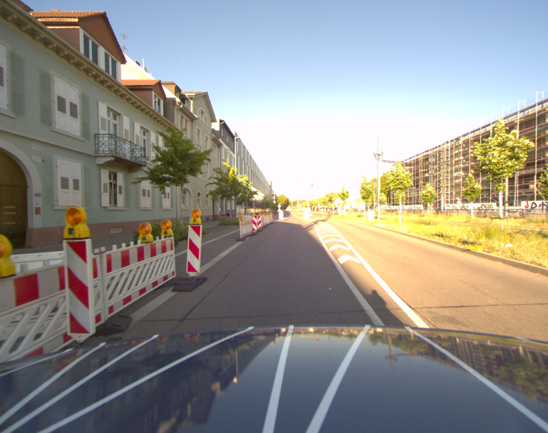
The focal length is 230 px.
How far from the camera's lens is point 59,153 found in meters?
10.5

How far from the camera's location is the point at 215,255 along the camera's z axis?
8.99 meters

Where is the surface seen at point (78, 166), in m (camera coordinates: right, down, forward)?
(-9.07, -2.35, 11.34)

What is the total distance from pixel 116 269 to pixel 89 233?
1068cm

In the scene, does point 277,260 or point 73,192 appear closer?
point 277,260

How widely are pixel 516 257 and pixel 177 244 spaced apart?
1266cm

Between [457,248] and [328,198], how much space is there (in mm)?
43769

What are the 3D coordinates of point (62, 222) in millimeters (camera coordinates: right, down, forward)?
(-9127, 235, 10647)

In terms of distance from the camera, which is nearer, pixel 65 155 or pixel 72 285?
pixel 72 285

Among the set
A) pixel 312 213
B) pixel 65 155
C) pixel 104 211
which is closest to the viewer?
pixel 65 155

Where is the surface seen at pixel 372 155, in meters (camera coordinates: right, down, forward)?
(11.54, -7.13, 25.20)

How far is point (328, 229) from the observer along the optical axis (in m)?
17.3

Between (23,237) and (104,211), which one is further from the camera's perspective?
(104,211)

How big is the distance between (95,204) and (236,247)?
790 cm

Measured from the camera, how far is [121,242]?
38.9 ft

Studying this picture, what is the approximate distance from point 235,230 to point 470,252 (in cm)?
1590

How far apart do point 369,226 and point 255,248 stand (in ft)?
38.4

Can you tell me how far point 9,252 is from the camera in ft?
29.4

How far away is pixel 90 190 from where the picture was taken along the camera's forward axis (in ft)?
39.4

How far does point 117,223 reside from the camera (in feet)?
45.3

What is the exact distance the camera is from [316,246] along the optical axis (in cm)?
969

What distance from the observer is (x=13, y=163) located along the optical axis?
8.97 m

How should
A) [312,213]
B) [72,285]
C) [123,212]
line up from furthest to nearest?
[312,213]
[123,212]
[72,285]
